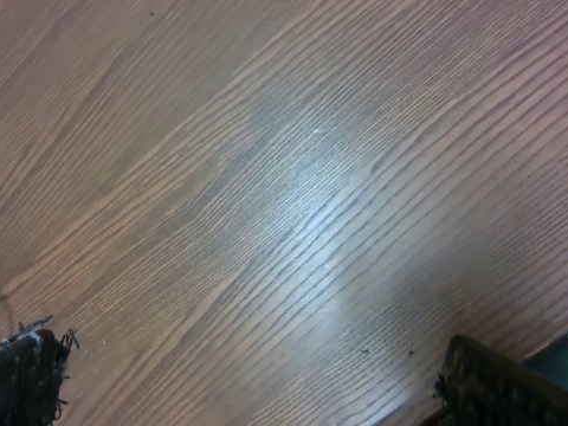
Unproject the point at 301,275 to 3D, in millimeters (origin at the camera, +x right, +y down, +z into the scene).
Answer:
(16, 59, 366)

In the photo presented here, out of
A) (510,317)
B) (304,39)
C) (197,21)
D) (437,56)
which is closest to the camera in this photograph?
(510,317)

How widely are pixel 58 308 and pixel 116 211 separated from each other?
0.438 ft

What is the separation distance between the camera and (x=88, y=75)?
435 millimetres

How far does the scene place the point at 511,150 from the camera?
335mm

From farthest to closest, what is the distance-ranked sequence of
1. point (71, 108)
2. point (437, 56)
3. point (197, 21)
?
point (71, 108)
point (197, 21)
point (437, 56)

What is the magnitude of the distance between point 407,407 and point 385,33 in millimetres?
338

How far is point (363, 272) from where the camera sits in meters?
0.354

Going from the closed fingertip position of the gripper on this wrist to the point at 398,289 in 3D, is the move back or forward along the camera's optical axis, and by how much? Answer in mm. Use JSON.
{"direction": "forward", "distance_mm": 252}

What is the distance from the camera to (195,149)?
39.8cm

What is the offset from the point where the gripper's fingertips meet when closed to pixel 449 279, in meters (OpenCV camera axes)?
(0.148, 0.023, 0.244)

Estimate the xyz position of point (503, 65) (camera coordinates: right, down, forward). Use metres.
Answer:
(0.189, -0.127, 0.340)

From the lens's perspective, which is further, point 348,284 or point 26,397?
point 348,284

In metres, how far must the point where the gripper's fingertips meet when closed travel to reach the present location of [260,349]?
0.293

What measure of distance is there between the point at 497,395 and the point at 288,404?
32.1cm

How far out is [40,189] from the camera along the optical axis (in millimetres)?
439

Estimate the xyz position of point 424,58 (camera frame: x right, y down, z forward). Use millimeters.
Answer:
(127, -140, 355)

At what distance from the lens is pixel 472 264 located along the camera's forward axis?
0.336m

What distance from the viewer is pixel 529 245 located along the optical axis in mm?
327

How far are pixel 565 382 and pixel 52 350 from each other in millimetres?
351

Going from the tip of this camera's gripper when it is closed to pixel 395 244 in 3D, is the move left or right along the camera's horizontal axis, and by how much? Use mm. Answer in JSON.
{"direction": "right", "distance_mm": 105}

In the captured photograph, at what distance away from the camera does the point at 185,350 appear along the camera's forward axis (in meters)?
0.387

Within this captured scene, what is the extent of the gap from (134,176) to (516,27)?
0.390 m

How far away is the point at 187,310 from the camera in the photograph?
38.9cm

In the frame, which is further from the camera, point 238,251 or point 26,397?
point 238,251

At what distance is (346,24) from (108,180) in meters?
0.299

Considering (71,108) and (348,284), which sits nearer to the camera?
(348,284)
